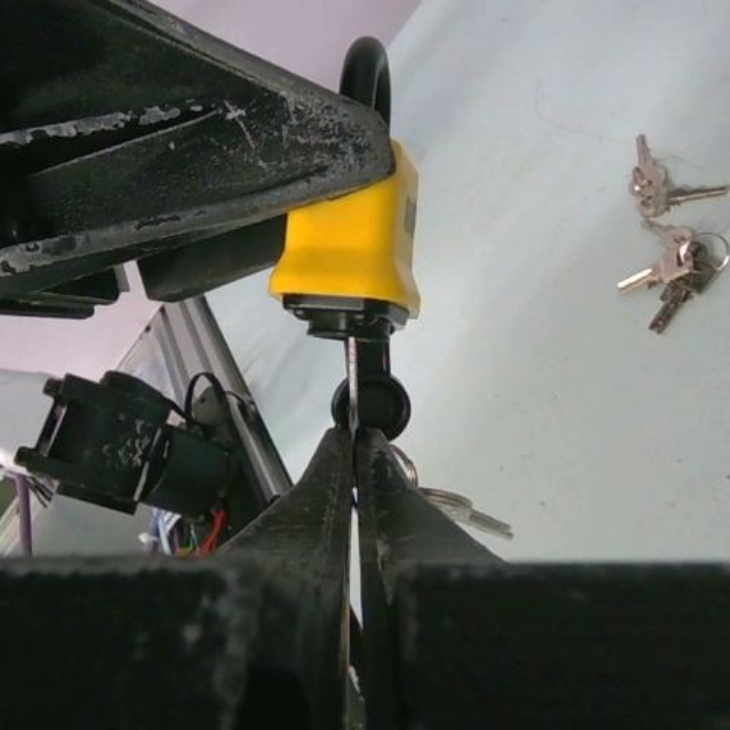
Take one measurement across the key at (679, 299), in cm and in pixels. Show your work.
Physical span ≈ 4.7 cm
Edge pixels: (659, 333), (708, 251)
Apparent span = √((708 − 659)² + (333 − 251)²) = 96 px
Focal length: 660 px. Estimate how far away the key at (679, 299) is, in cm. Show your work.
Depth = focal length × physical span / apparent span = 660 × 4.7 / 96 = 32.3 cm
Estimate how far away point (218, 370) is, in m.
0.597
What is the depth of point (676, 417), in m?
0.296
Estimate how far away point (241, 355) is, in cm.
59.3
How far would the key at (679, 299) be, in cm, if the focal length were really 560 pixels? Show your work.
Depth = focal length × physical span / apparent span = 560 × 4.7 / 96 = 27.4 cm
